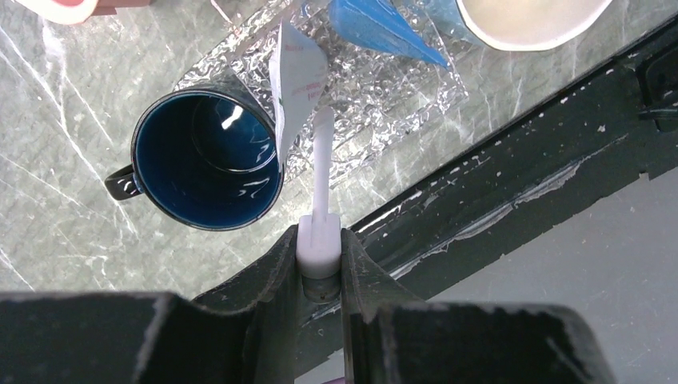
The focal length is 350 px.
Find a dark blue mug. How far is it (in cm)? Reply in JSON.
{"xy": [203, 170], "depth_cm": 26.7}
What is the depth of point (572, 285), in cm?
37.5
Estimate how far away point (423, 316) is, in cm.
3.3
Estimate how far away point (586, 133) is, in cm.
29.8
